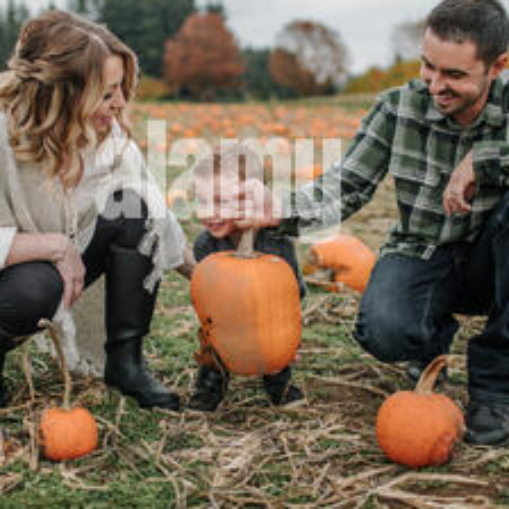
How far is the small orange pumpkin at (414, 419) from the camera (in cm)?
210.9
